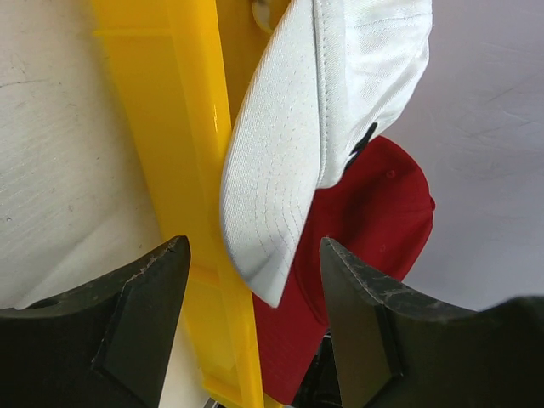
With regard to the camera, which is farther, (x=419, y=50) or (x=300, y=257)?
(x=300, y=257)

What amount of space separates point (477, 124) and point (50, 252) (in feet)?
1.540

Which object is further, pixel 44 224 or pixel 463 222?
pixel 463 222

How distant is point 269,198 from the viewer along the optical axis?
0.147 m

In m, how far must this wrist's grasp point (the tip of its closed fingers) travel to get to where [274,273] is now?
0.023

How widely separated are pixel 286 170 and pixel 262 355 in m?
0.167

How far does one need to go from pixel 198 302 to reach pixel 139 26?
152mm

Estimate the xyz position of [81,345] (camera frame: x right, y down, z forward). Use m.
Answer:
(-0.036, 0.027, 0.064)

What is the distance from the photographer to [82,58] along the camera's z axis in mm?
134

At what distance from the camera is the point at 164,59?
4.75 inches

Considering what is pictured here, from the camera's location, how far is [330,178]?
0.642ft

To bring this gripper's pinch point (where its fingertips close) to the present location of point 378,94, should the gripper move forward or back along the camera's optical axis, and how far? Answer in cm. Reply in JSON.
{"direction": "forward", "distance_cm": 3.9}

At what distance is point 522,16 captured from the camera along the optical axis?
0.343 m

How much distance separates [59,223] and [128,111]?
0.057 metres

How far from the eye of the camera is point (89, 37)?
0.442ft

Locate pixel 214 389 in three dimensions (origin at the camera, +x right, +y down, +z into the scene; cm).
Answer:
(-4.0, 14.1, 25.6)

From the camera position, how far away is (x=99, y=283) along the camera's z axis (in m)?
0.091

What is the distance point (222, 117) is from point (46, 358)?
0.301 feet

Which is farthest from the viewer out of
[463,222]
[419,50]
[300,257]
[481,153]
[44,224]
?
[463,222]

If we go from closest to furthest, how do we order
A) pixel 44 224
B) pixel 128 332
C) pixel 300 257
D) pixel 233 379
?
pixel 128 332 < pixel 44 224 < pixel 233 379 < pixel 300 257

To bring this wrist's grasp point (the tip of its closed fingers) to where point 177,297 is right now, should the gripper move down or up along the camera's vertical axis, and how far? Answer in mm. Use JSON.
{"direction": "down", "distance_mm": 18}

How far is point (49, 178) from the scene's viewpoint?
13.2 cm

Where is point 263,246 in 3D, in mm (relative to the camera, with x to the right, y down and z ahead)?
(-1, 18, 151)

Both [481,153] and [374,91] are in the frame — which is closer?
[374,91]

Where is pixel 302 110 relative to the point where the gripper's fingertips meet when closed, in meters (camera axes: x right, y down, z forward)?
(0.022, -0.061, 0.002)

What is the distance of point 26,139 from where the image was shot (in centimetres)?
12.2
